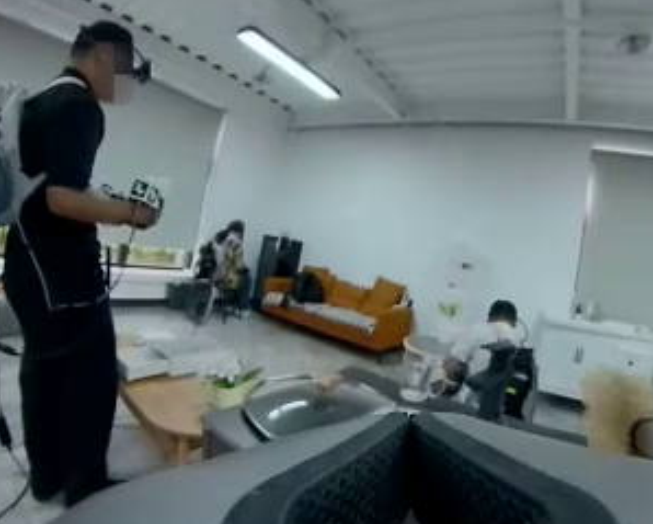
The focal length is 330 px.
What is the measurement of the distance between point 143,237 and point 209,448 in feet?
12.717

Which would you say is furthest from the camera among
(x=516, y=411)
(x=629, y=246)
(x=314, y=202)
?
(x=314, y=202)

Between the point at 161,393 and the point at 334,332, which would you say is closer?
the point at 161,393

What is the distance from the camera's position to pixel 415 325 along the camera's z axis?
3539 millimetres

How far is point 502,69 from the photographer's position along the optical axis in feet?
7.850

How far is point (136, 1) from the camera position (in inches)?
98.99

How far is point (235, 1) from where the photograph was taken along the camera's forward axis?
7.817 feet

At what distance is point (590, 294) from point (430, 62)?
2.689 metres

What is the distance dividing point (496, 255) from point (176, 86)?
3.999 m

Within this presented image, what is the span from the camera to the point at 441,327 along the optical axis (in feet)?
8.488

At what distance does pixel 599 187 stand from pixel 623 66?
3.961 ft

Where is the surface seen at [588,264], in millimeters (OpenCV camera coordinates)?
(2449, 39, 2544)

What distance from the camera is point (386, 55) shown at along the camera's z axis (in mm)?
2745

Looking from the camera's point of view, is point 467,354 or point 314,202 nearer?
point 467,354

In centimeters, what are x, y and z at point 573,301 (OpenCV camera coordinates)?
(230.0, 40.1, 259.9)

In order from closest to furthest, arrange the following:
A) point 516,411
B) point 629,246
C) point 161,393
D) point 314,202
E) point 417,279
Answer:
point 161,393
point 516,411
point 629,246
point 417,279
point 314,202

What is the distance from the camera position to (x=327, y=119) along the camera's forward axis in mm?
4357

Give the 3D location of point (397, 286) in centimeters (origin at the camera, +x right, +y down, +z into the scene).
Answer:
(78.1, 27.2, 363.9)

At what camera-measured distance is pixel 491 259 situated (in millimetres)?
3087

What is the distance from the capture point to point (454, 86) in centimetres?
293.6

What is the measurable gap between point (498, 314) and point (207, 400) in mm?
1556

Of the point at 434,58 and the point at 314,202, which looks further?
the point at 314,202

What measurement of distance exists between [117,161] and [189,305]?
1.749 m
